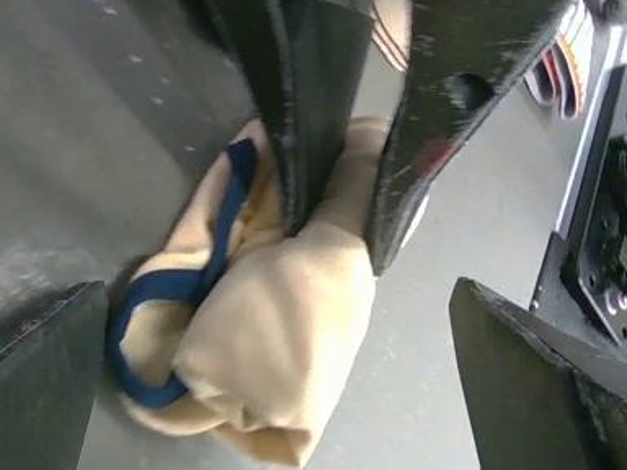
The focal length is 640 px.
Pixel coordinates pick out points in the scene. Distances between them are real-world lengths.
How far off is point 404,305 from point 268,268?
94 millimetres

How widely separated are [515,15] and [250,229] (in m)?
0.106

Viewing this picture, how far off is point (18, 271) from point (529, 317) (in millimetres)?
109

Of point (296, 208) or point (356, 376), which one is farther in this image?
point (356, 376)

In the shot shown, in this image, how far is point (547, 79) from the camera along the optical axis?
34.2 centimetres

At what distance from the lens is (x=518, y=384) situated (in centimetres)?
11.0

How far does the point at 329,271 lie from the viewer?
0.509ft

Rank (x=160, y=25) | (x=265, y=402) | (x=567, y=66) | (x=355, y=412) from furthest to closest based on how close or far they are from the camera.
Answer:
(x=567, y=66) > (x=355, y=412) > (x=160, y=25) > (x=265, y=402)

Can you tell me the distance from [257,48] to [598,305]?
272mm

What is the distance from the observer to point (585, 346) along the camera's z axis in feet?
0.349

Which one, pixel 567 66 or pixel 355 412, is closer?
pixel 355 412

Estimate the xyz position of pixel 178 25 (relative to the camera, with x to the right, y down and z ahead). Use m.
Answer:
(-0.040, -0.062, 0.184)

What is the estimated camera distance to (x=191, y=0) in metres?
0.189

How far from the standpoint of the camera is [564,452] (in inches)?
3.67

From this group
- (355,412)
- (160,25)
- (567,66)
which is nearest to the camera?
(160,25)

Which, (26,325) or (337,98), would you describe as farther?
(337,98)

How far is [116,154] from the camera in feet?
0.534

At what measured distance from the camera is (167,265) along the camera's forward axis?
0.527 ft

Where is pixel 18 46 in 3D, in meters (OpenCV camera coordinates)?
(-0.071, -0.046, 0.148)

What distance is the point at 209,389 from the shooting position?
145 millimetres

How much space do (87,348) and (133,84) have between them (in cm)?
7.4

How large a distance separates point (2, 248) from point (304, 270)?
0.069 meters

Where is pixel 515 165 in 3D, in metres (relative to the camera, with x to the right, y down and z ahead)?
(0.098, -0.034, 0.319)
